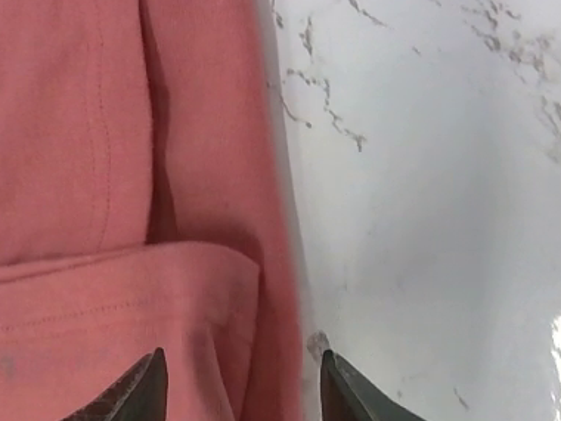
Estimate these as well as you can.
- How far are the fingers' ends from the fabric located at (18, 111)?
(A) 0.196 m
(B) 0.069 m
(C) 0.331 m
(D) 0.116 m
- D
